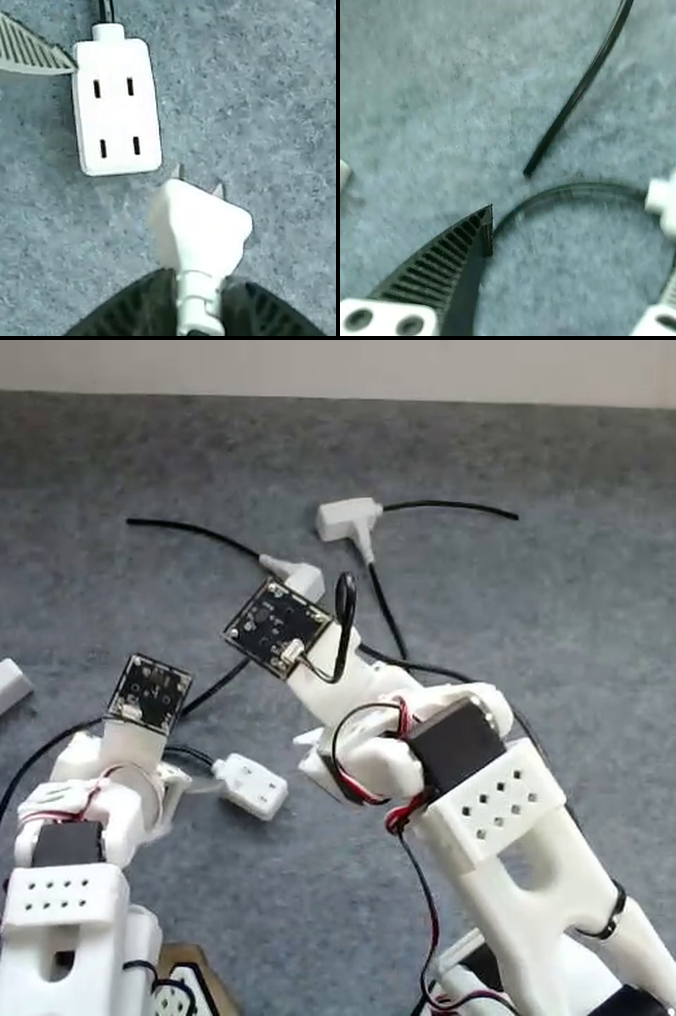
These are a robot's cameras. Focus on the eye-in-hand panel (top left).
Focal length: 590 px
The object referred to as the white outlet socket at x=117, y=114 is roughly fifty-nine millimetres long.
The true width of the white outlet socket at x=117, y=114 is thirty millimetres.
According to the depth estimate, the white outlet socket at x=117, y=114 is two hundred twenty-four millimetres from the camera.
